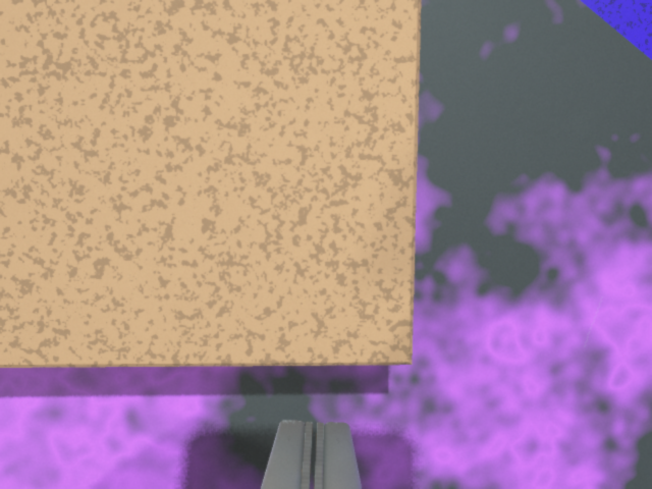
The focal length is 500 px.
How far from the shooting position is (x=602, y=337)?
4.71 inches

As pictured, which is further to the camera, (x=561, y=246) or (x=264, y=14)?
(x=561, y=246)

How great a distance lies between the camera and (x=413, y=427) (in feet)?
0.390

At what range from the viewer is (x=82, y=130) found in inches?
3.33

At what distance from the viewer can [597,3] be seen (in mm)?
114

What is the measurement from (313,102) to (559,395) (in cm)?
9.1

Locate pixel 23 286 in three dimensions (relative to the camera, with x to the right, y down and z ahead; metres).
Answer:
(-0.052, 0.007, 0.086)

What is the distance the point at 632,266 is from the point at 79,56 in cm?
12.5

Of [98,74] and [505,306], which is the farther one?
[505,306]

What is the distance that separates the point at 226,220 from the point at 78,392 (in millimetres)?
61

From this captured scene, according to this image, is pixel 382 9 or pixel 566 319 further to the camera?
pixel 566 319

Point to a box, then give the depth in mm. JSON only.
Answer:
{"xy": [208, 182], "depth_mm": 86}

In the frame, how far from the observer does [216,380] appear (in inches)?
4.55

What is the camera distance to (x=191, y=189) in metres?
0.086

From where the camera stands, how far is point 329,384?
11.7cm

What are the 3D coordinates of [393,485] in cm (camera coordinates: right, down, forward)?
(1.6, 5.8, 12.0)

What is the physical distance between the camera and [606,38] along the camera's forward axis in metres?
0.114

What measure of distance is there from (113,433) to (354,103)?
3.61 inches
